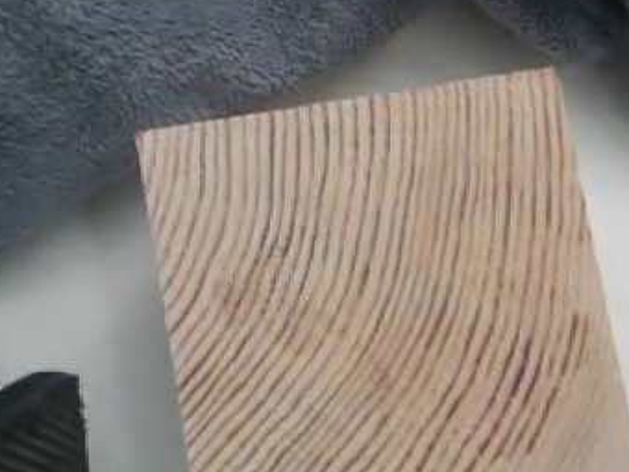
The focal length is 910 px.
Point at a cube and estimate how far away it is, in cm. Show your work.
Location: (385, 315)
Edge pixels: (173, 354), (601, 280)
Size in the image = sqrt((601 - 173)^2 + (354 - 280)^2) = 434 px
Real size: about 7.7 cm
Distance from the camera = focal length * real size / size in the image = 910 * 7.7 / 434 = 16.1 cm
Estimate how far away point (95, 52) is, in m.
0.186
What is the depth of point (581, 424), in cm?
16.1
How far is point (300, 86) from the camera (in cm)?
24.1
